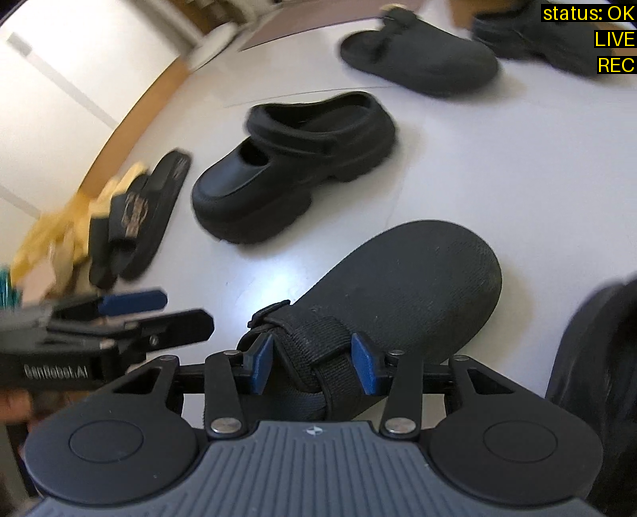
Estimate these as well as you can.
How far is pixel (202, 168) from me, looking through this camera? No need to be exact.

approx. 495 mm

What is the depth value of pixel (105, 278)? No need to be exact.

approx. 471 mm

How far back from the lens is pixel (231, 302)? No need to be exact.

approx. 339 mm

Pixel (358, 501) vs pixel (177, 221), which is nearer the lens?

pixel (358, 501)

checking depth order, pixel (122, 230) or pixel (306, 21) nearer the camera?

pixel (122, 230)

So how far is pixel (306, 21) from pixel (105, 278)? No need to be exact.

approx. 850 mm

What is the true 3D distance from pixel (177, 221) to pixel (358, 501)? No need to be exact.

approx. 500 mm

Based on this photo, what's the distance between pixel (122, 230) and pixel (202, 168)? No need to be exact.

approx. 184 mm

